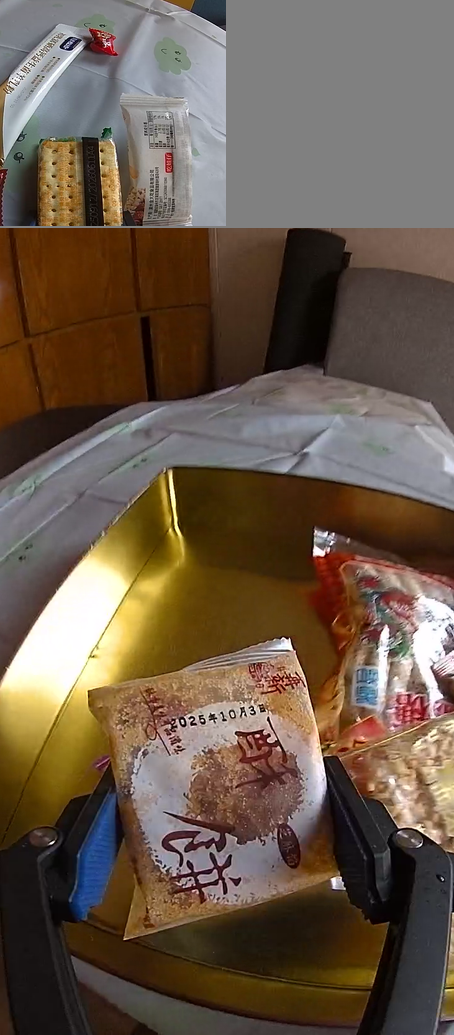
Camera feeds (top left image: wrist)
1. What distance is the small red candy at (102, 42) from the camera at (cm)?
18.2 centimeters
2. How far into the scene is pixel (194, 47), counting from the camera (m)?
0.234 meters
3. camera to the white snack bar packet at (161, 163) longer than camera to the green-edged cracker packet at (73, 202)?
Yes
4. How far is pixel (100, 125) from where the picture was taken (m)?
0.145 meters
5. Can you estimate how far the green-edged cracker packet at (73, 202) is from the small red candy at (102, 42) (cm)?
14.5 centimeters
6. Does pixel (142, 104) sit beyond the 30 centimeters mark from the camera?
No
